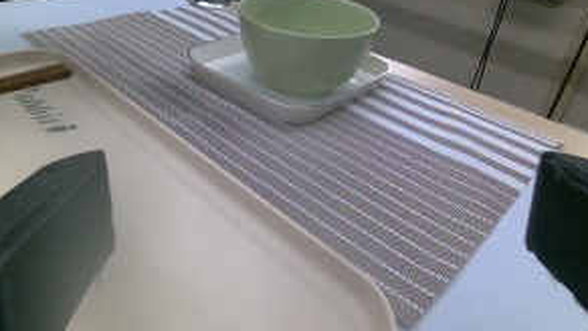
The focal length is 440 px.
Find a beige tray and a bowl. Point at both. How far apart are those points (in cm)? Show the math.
Beige tray: pixel (229, 299), depth ≈ 20.0 cm
Bowl: pixel (312, 65), depth ≈ 34.0 cm
Offset across the image ≈ 13.8 cm
Depth offset = 34.0 − 20.0 = 14.0 cm
Total distance = √(offset across the image² + depth offset²) = √(13.8² + 14.0²) = 19.7 cm
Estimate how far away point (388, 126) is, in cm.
35.5
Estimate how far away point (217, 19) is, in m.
0.542
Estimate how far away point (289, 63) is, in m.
0.341
